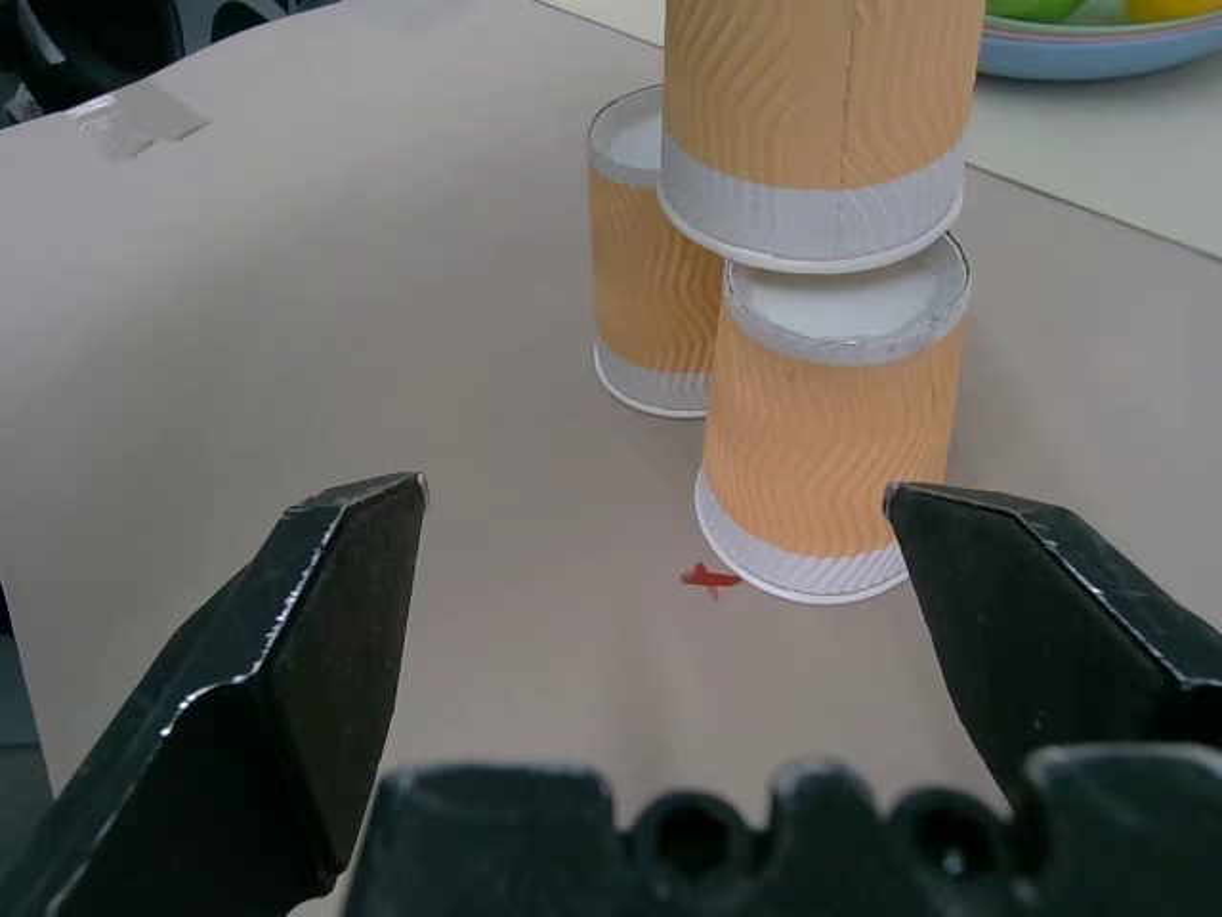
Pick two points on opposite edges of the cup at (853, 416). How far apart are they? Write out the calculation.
Actual size ≈ 5.6 cm
Opposite edges: (713, 397), (949, 430)
Size in the image = √((949 − 713)² + (430 − 397)²) = 238 px
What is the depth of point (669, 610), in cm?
21.5
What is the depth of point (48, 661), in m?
0.225
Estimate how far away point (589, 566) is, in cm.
22.7
